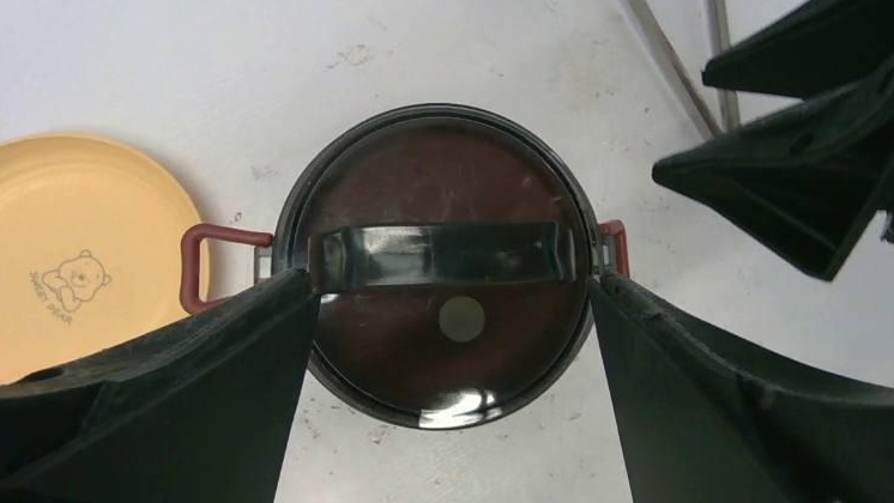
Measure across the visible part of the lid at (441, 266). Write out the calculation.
Real size: about 13.9 cm
Opposite edges: (386, 114), (497, 416)
Size in the image = sqrt((497 - 386)^2 + (416 - 114)^2) = 322 px
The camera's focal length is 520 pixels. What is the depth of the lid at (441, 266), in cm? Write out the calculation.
Distance = focal length * real size / size in the image = 520 * 13.9 / 322 = 22.4 cm
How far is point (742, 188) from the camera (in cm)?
20.6
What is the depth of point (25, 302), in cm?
35.5
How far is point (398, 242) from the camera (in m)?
0.188
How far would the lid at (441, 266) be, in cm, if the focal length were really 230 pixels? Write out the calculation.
Distance = focal length * real size / size in the image = 230 * 13.9 / 322 = 9.9 cm
